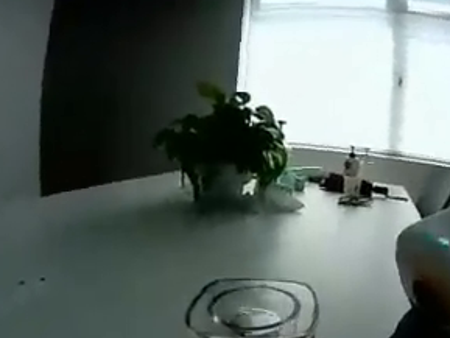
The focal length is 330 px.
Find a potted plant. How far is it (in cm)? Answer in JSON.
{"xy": [226, 147], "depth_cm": 88.7}
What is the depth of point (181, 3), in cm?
243.5
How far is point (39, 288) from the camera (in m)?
0.39
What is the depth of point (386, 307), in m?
0.41
